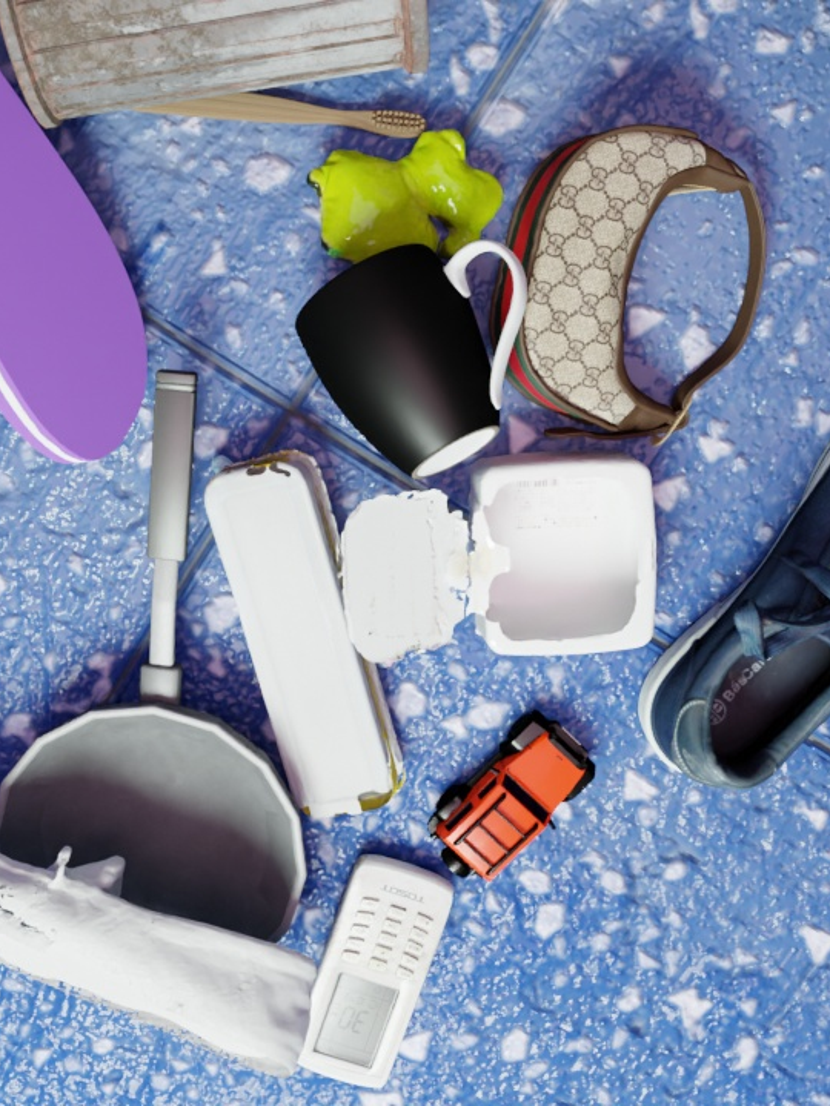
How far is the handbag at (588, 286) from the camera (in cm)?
74.5
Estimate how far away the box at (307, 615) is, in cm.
77.8
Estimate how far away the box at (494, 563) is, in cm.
75.9
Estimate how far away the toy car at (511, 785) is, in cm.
79.4
